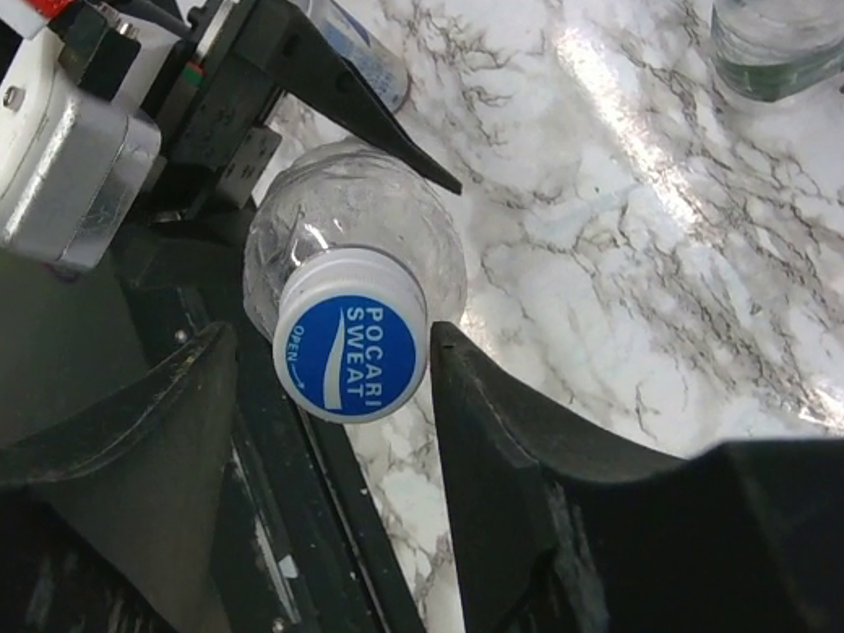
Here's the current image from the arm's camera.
How much approach distance remains between the fingertips and the can at column 356, row 44?
Answer:
Roughly 28.0 centimetres ahead of the tips.
Robot, how far are your fingertips from the blue-and-white cap at column 351, row 336?
Answer:
Close to 2.7 centimetres.
how far is the can at column 356, row 44 off the gripper centerline, left or right?
Answer:
0.7 centimetres to the right, roughly.
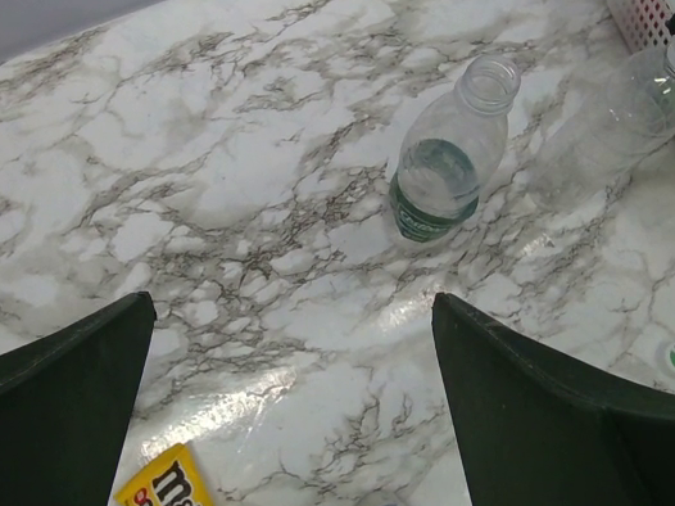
How much approach distance remains between the fingertips and the bottle at column 454, row 144?
Answer:
Roughly 15.4 centimetres ahead of the tips.
how far is the bottle at column 454, row 144 off the gripper centerline, left or right?
Answer:
9.2 centimetres to the right, roughly.
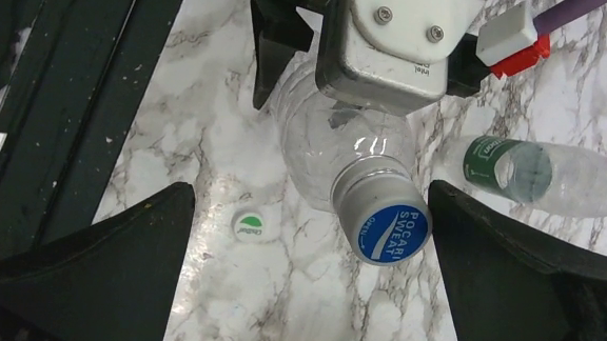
How much approach distance remains between the fingertips and the plain bottle at column 567, row 181?
Answer:
Roughly 10.5 centimetres ahead of the tips.
how far is the plain bottle at column 567, row 181 off the gripper centerline, left or right?
Answer:
20.4 centimetres to the right, roughly.
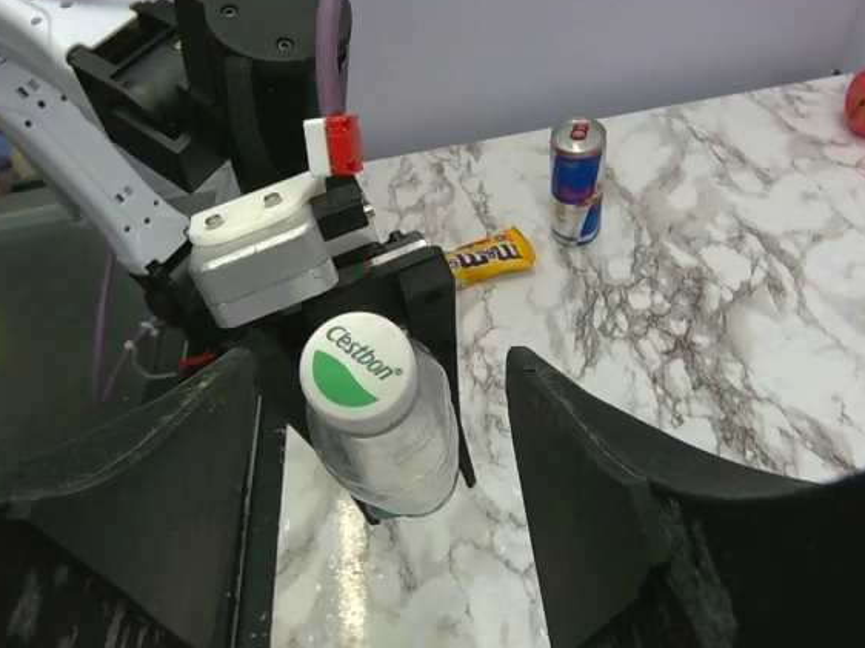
how far is the white cap at column 357, row 370 off the gripper centerline, left or right?
Answer:
0.6 centimetres to the left, roughly.
